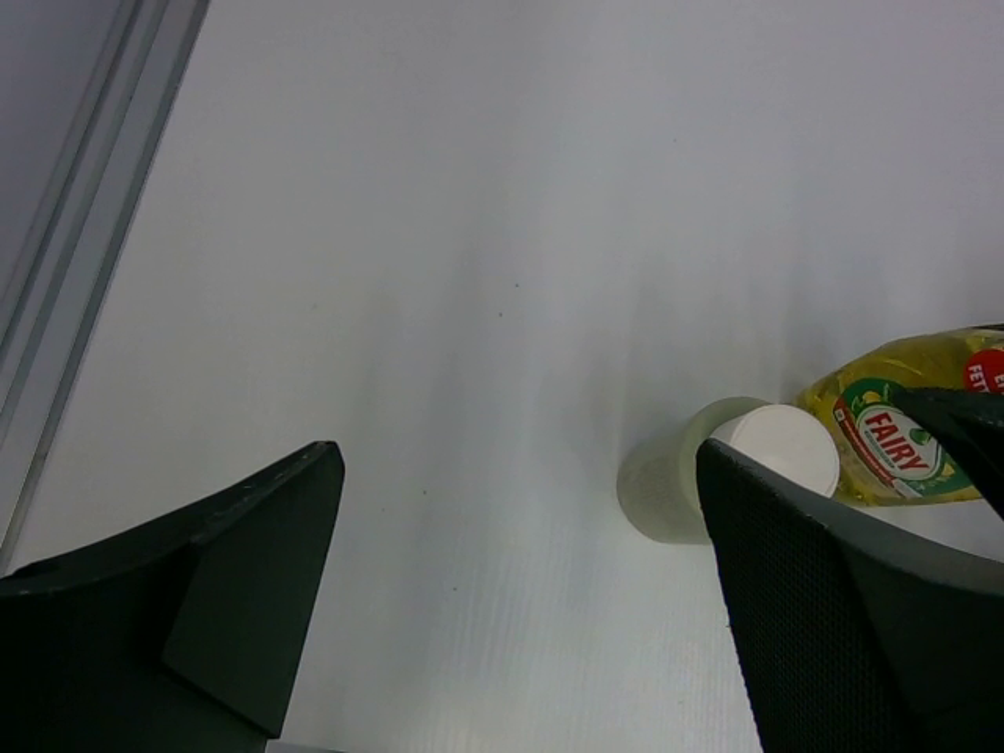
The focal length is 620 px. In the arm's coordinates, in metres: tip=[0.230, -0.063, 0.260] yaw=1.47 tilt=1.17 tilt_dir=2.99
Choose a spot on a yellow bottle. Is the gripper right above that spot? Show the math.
Yellow bottle: pixel (894, 447)
Spot straight below the gripper: (478, 522)
Offset right in the image ≈ 0.220 m
Offset up in the image ≈ 0.033 m
Image right, in the arm's axes = (cos(yaw), sin(yaw)) = (cos(1.47), sin(1.47)) = (0.101, 0.995)
Image up, in the arm's axes = (-sin(yaw), cos(yaw)) = (-0.995, 0.101)
Move = offset right × image right + offset up × image up = 0.220 × (0.101, 0.995) + 0.033 × (-0.995, 0.101) = (-0.011, 0.222) m
Target = tip + move = (0.230, -0.063) + (-0.011, 0.222) = (0.219, 0.159) m
Length of the move = √((-0.011)² + 0.222²) = 0.222 m
Lined up (within 0.02 m)? 0.222 ≥ 0.02, so no
